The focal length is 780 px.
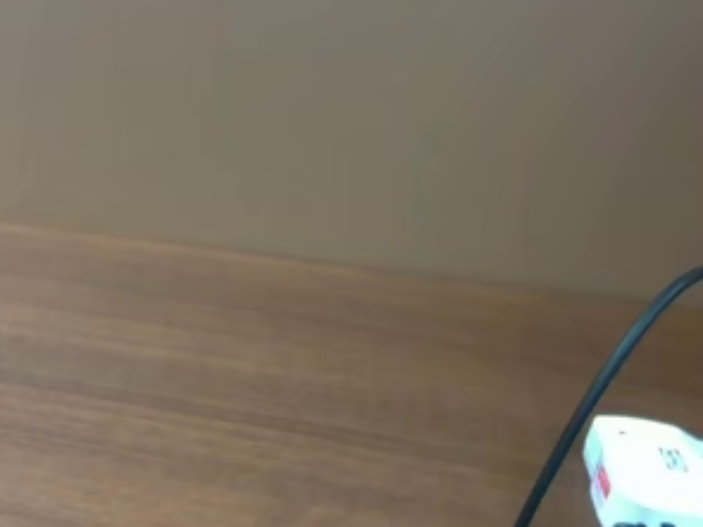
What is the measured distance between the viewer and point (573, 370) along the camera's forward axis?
51.8 centimetres

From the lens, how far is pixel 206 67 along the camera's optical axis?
563 millimetres

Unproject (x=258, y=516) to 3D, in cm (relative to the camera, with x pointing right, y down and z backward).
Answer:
(-4.4, 11.8, -35.6)

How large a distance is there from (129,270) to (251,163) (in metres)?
0.12

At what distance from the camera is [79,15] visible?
0.55 m

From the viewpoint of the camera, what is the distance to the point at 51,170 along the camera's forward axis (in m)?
0.60

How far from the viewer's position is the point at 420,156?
23.14 inches

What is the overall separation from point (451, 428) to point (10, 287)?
315 mm

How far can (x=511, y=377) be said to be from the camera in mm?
502

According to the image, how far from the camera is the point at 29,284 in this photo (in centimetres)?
52.8

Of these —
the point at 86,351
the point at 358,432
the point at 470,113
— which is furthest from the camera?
the point at 470,113

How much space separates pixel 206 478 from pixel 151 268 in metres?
0.24

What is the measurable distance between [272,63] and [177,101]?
78 mm

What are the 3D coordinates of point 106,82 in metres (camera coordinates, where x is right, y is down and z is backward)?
(-0.187, -0.138, -0.569)

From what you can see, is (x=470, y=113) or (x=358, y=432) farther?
(x=470, y=113)

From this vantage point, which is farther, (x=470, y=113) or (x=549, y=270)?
(x=549, y=270)

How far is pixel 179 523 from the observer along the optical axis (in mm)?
343

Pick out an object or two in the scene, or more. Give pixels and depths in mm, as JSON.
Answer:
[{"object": "socket", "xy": [677, 475], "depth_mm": 340}]
